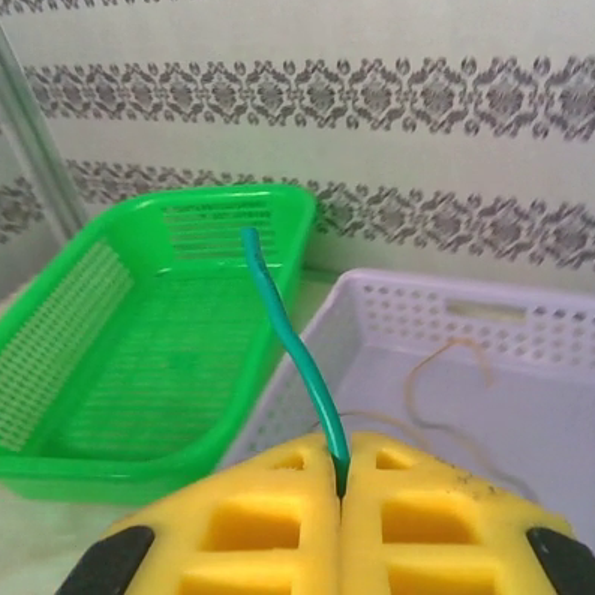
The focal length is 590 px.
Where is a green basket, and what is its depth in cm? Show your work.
Location: (119, 378)
Edges: (19, 492), (289, 186)
Size in the image = √((289 - 19)² + (492 - 186)²) = 408 px
Actual size ≈ 37.5 cm
Depth = focal length × actual size / size in the image = 590 × 37.5 / 408 = 54.2 cm
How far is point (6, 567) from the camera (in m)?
0.436
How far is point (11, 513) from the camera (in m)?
0.474
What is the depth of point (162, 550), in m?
0.060
